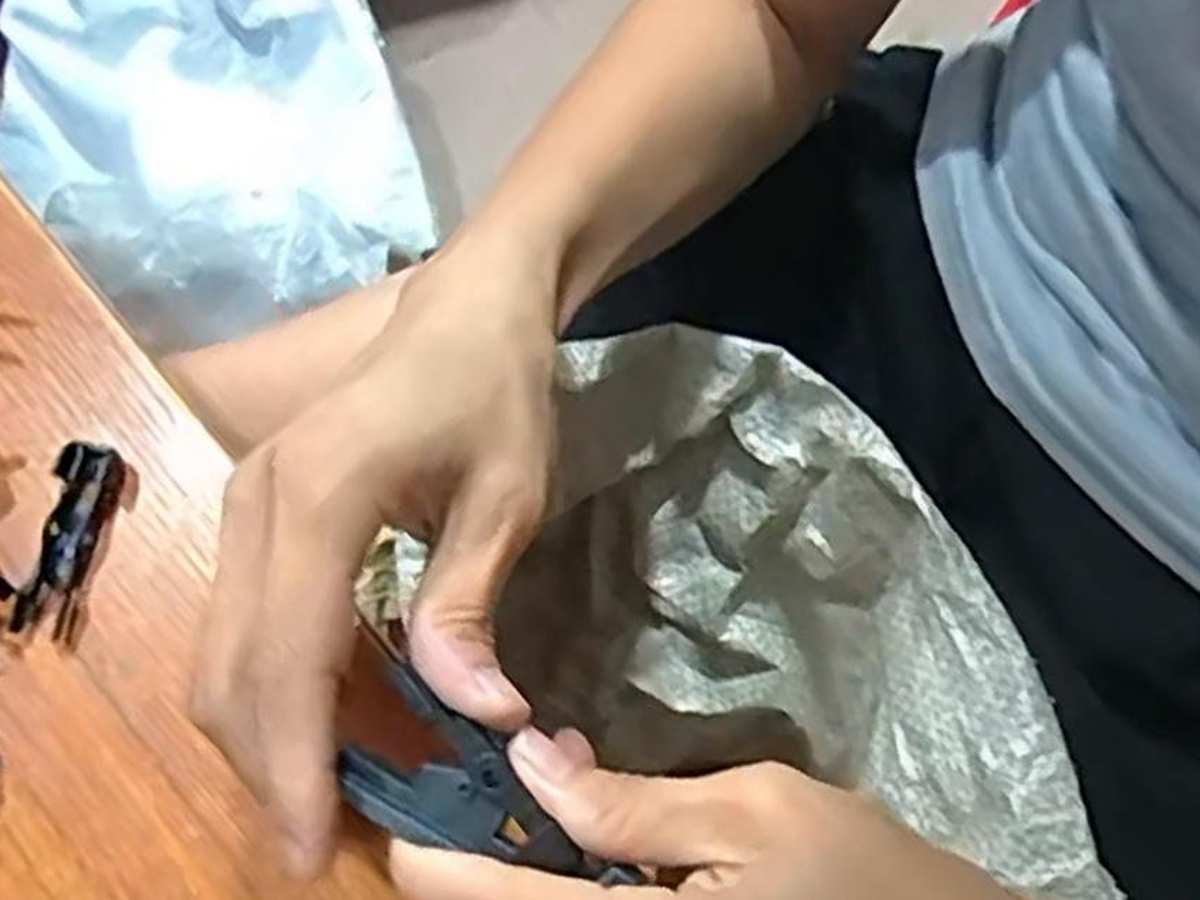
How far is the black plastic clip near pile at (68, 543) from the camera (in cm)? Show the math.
Endpoints: (86, 442), (27, 635)
Physical span ≈ 5.5 cm
Apparent span = sqrt((86 - 27)^2 + (635 - 442)^2) = 202 px
Focal length ≈ 1100 px
Depth = focal length * physical span / apparent span = 1100 * 5.5 / 202 = 30.0 cm
